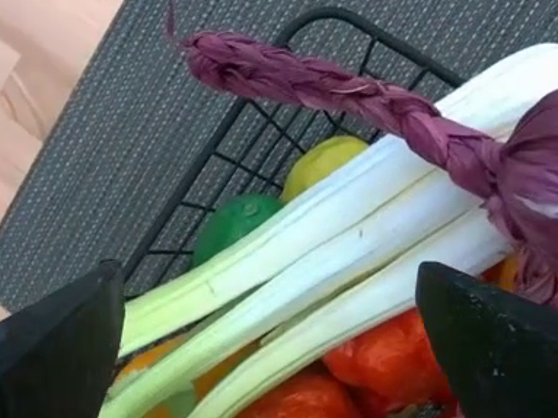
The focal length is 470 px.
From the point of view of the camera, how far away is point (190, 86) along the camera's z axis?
33.5cm

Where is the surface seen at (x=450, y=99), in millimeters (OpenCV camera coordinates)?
(59, -38, 170)

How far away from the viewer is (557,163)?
0.123m

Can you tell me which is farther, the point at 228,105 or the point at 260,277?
the point at 228,105

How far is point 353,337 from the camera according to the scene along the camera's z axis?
0.189 metres

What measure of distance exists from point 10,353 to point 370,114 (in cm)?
12.4

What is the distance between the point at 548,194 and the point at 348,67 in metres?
0.223

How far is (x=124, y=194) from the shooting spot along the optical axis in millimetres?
342

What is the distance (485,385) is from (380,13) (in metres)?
0.287

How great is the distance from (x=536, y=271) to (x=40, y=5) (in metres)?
0.373

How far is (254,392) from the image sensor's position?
0.186m

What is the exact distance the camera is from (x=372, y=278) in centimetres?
17.1

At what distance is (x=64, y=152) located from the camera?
0.346 m

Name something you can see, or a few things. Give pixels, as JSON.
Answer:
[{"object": "filled basket", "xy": [252, 123]}]

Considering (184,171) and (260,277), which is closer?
(260,277)

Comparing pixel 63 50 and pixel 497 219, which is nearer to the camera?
pixel 497 219

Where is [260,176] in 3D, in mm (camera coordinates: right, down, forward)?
(-14, -22, 329)

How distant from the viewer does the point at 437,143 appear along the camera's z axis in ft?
0.494
